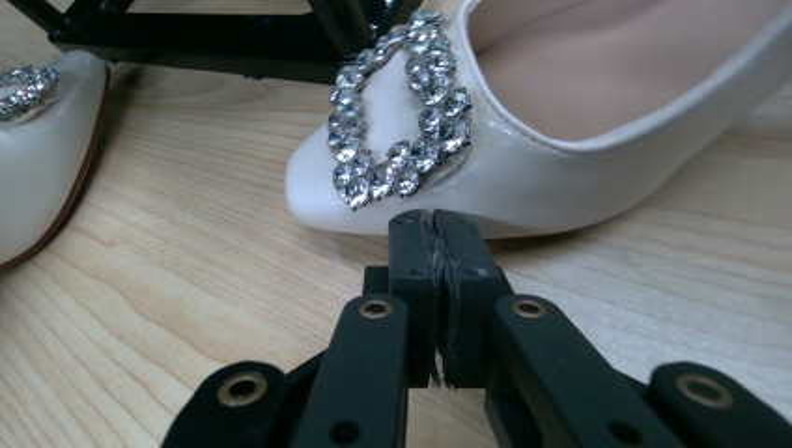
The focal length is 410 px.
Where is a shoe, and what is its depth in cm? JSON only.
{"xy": [47, 144], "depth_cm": 18.9}
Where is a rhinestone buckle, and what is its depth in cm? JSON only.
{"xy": [367, 182], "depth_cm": 10.5}
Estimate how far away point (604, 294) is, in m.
0.11
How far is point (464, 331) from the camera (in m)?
0.08
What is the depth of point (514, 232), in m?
0.11
